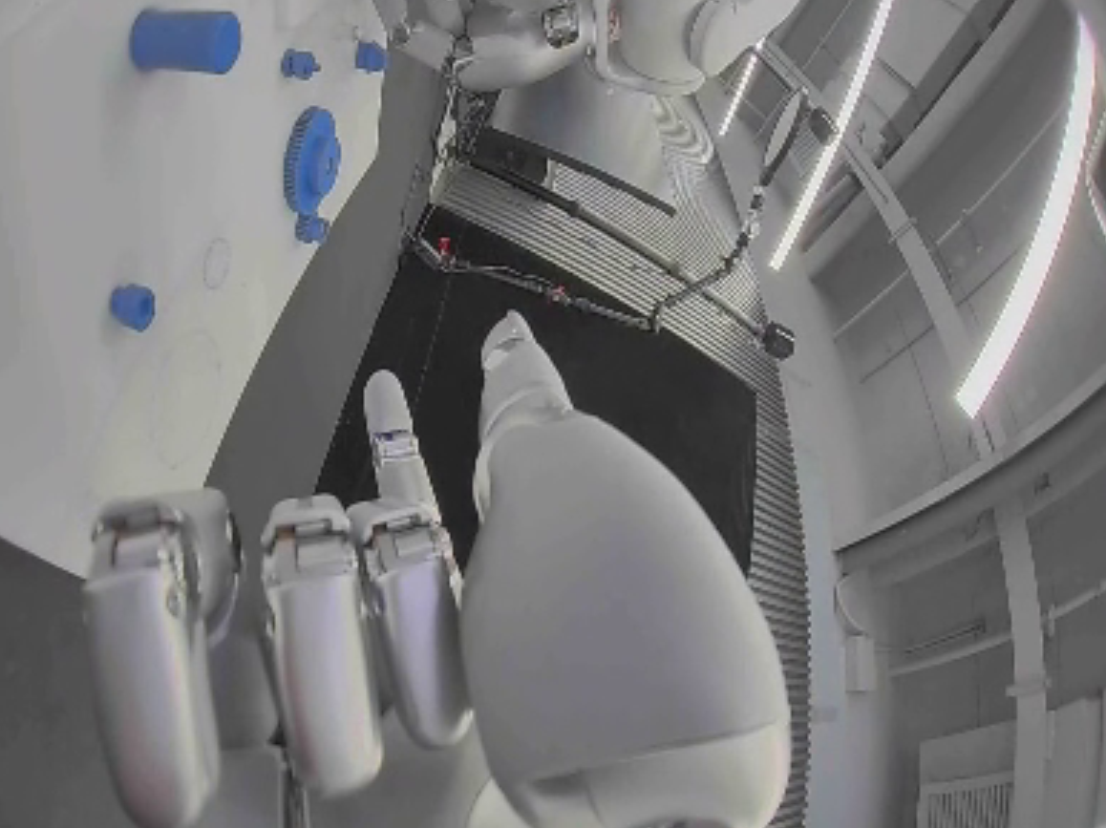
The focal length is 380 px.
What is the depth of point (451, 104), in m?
0.65
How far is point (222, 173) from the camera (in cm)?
14.3
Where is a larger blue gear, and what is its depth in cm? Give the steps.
Pixel: (313, 147)
Endpoints: (312, 107), (312, 213)
Span in the image = 213 - 107 = 106 px
True span ≈ 6.0 cm
Depth = focal length · true span / span in the image = 380 · 6.0 / 106 = 21.5 cm
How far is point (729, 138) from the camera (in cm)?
296.2
